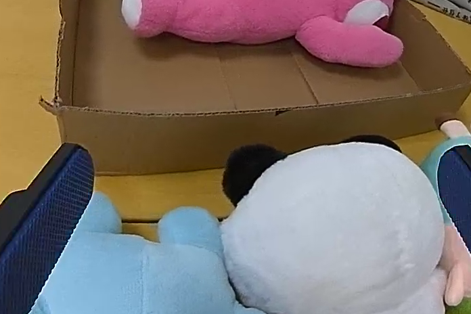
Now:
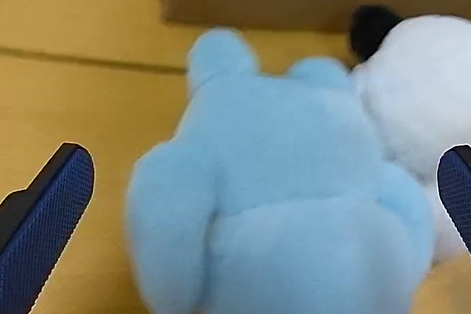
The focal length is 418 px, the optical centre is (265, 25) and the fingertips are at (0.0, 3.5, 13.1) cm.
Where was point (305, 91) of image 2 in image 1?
[139, 250]
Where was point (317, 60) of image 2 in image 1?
[185, 210]
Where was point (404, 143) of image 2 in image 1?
[264, 291]
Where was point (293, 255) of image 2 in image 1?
out of view
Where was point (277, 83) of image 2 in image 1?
[120, 241]
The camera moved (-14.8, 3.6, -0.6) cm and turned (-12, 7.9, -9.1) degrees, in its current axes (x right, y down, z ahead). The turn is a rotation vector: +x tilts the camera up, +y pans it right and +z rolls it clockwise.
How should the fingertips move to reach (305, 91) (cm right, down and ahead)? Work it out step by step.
In image 1: (139, 250)
Lens distortion: too large to triangulate
Estimated depth: about 21.9 cm
Right of the camera = (x - centre x) * depth / focal length = (305 - 265) * 21.9 / 418 = 2.1 cm
Down from the camera = (y - centre y) * depth / focal length = (91 - 25) * 21.9 / 418 = 3.5 cm
From the fingertips = (right, down, depth) - fingertips = (2.1, 3.5, 21.9) - (0.0, 3.5, 13.1) = (2.1, 0.0, 8.8) cm
If I closed now, would that point be between the fingertips? no
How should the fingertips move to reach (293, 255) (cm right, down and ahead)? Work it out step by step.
In image 1: out of view, so can't triangulate
Estimated depth: about 15.1 cm
Right of the camera: about 1.1 cm
Down from the camera: about 9.3 cm
From the fingertips = (right, down, depth) - fingertips = (1.1, 9.3, 15.1) - (0.0, 3.5, 13.1) = (1.1, 5.8, 2.0) cm
If I closed now, would that point be between the fingertips? no
